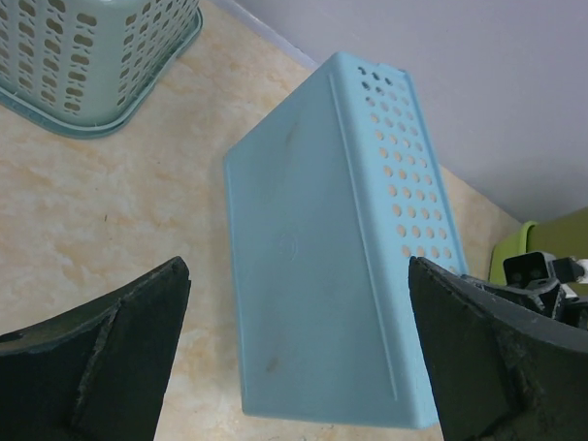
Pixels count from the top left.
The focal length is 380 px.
Quick one: the surface at (394, 76) or the surface at (451, 408), which is farther out from the camera?

The surface at (394, 76)

Give an estimate of the distance between the surface at (394, 76) and the surface at (363, 433).

42.6 centimeters

From the camera, how far is the surface at (363, 433)?

47.9 centimeters

depth from camera for the surface at (309, 275)

30.5 centimeters

Looking at this photo, what's the depth of the surface at (8, 274)?

34.6 centimeters

Quick one: depth of the surface at (409, 140)?

30.8 centimeters

Camera distance of the surface at (531, 138)?

66.5 centimeters

